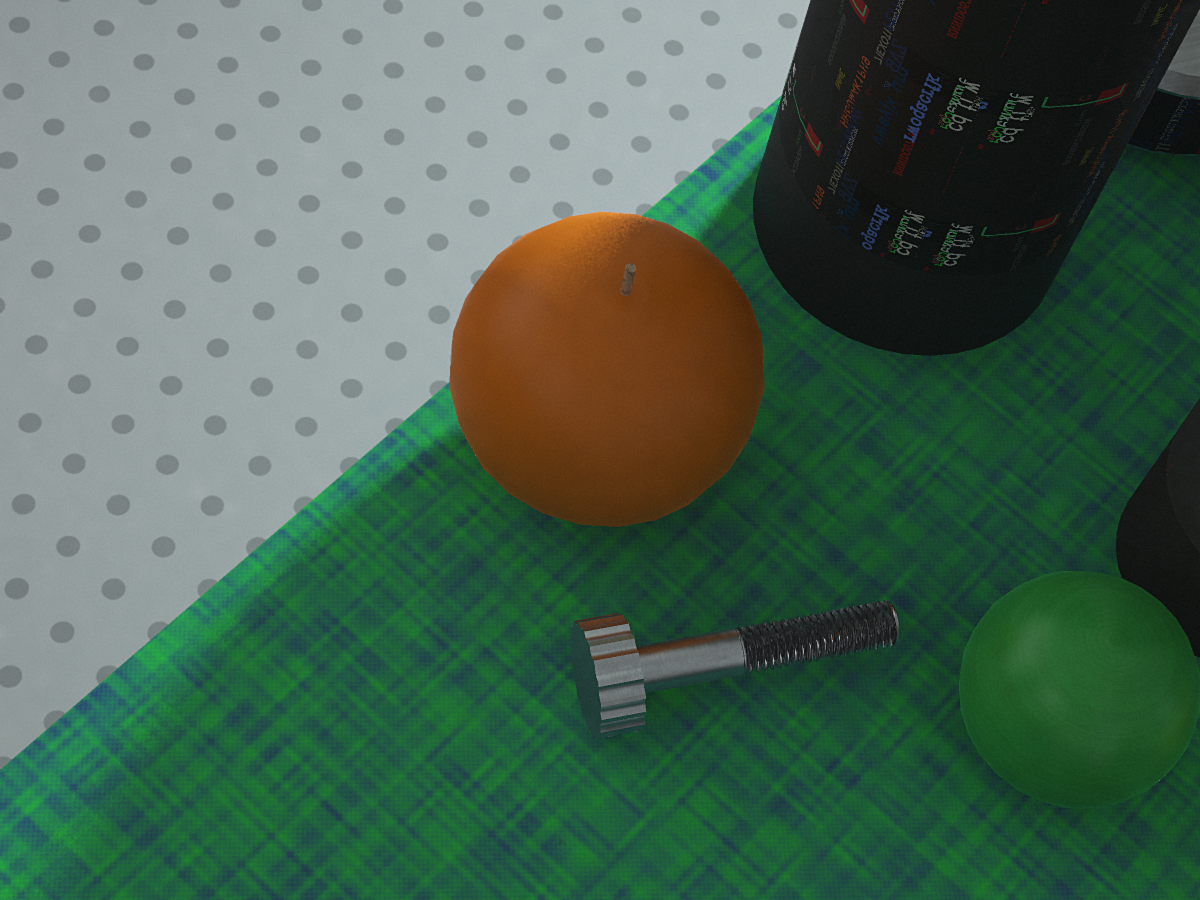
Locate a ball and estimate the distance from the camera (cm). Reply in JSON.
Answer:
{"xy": [1079, 689], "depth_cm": 51.5}

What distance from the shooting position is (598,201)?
5.844 ft

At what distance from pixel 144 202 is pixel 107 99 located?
102 mm

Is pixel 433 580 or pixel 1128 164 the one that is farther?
pixel 1128 164

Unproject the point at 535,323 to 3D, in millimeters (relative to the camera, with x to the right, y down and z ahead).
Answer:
(-15, -30, 529)

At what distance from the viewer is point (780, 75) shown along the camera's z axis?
1863mm

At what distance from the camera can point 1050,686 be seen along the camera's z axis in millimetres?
517

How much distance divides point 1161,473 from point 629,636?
0.466ft

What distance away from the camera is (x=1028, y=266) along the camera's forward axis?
1.929 ft

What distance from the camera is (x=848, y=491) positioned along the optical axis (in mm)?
594

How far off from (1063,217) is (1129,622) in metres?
0.111

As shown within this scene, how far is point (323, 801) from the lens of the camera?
1.762 ft

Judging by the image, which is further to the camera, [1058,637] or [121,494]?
[121,494]

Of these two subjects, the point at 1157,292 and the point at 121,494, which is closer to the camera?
the point at 1157,292

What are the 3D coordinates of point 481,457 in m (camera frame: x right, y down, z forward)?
(-0.029, 0.002, 0.550)

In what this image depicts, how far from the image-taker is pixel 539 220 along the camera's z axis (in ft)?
5.794

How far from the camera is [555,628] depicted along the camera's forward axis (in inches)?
22.27

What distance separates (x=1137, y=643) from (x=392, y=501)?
188mm
